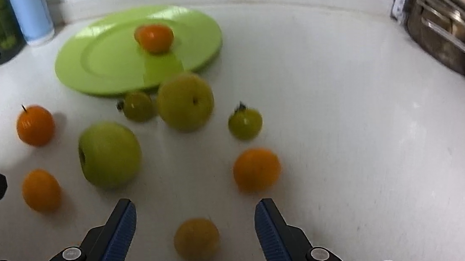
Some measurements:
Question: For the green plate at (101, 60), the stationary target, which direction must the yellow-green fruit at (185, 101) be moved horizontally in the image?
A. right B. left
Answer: B

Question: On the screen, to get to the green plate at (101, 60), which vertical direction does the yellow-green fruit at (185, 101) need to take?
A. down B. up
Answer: B

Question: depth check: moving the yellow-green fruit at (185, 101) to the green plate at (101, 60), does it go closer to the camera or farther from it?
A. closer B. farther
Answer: B

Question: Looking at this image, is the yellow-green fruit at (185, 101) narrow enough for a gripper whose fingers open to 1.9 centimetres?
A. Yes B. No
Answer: B

